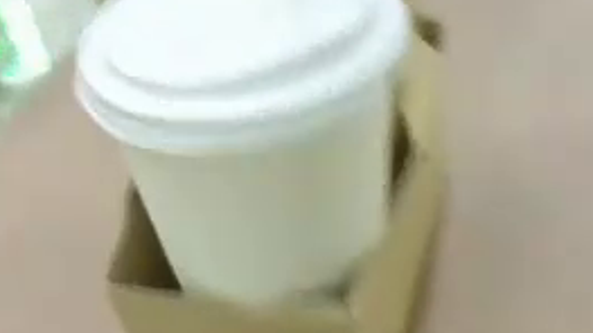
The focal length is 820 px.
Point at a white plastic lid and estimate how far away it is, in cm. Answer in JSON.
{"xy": [233, 48], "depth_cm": 19.3}
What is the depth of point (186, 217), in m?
0.225
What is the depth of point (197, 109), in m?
0.189
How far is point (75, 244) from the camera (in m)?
0.391
